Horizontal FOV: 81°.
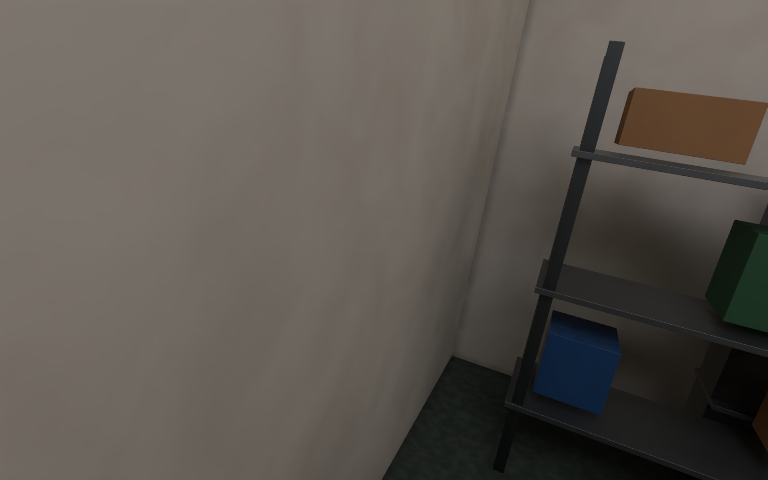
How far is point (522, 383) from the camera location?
192.7 cm

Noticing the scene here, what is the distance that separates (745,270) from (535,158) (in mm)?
1172

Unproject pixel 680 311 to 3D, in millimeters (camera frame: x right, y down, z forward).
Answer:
(1174, 283, 1773)

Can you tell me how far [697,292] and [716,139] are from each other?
112.7 centimetres

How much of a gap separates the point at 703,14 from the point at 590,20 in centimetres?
48.1

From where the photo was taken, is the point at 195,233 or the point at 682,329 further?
the point at 682,329

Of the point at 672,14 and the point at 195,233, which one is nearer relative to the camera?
the point at 195,233

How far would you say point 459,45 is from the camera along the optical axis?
4.599ft

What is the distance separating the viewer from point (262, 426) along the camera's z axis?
844mm

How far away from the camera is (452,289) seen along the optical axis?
7.804 feet

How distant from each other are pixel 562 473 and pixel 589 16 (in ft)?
7.362

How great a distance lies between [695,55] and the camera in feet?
6.977

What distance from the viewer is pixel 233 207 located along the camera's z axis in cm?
61.6

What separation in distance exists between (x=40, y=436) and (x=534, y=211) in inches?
97.42

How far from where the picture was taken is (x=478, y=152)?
82.93 inches

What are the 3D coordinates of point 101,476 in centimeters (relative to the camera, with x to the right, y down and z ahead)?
(-32.8, 27.5, 52.1)

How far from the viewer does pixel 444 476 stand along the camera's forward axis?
6.552ft

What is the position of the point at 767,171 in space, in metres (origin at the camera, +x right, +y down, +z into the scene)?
(1.813, -0.324, 2.118)

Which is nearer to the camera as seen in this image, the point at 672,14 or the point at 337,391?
the point at 337,391

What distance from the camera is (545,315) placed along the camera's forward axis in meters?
1.823

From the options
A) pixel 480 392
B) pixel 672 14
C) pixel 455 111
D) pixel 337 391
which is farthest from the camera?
pixel 480 392

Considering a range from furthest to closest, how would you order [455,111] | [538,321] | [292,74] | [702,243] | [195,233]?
[702,243], [538,321], [455,111], [292,74], [195,233]

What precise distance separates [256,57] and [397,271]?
898 millimetres
